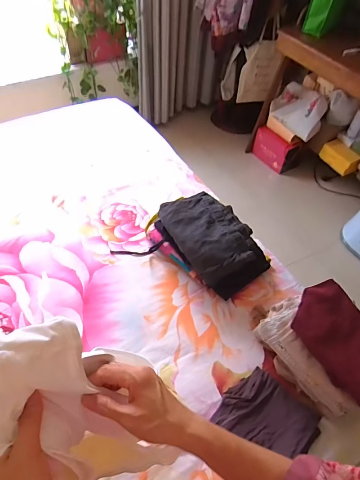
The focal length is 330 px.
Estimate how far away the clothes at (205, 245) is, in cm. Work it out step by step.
Edges: (165, 202), (244, 288)
Actual size ~ 36.3 cm
Size in pixels = sqrt((244 - 165)**2 + (288 - 202)**2) = 117 px
Distance from the camera = focal length * actual size / size in pixels = 330 * 36.3 / 117 = 102.4 cm
